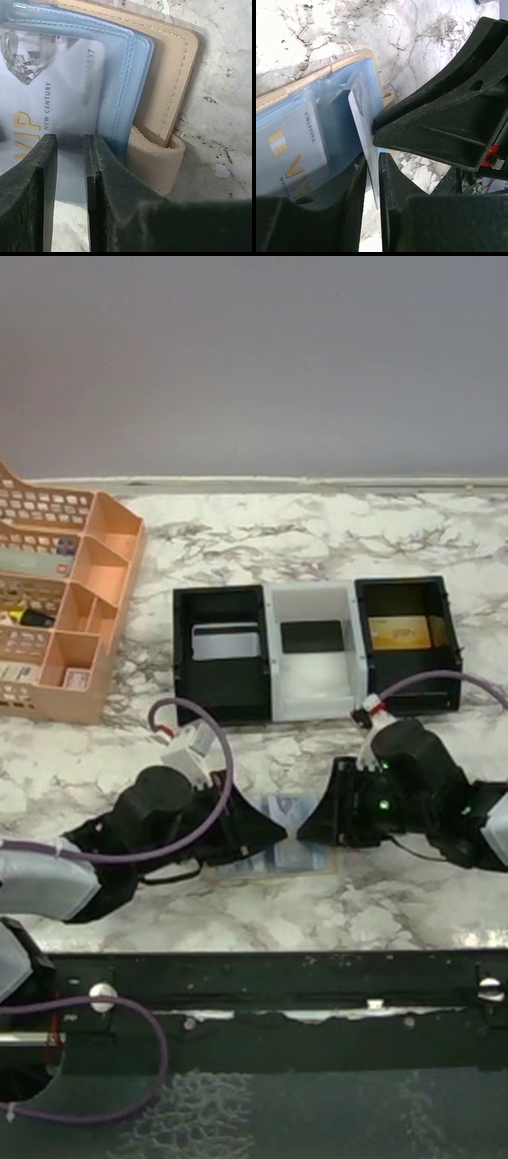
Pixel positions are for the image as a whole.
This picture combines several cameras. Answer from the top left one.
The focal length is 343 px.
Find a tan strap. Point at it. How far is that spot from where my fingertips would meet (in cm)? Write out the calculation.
Where the fingertips would meet: pixel (71, 141), depth ≈ 14.9 cm
Tan strap: pixel (154, 160), depth ≈ 13.4 cm
Ahead = object depth − fingertip depth = 13.4 − 14.9 = -1.5 cm
Right of the fingertips ≈ 3.3 cm
Down from the fingertips ≈ 0.6 cm
Straight-line distance = √(ahead² + right² + down²) = √((-1.5)² + 3.3² + 0.6²) = 3.7 cm
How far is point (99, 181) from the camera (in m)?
0.093
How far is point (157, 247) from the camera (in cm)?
3.1
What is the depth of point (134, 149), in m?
0.138
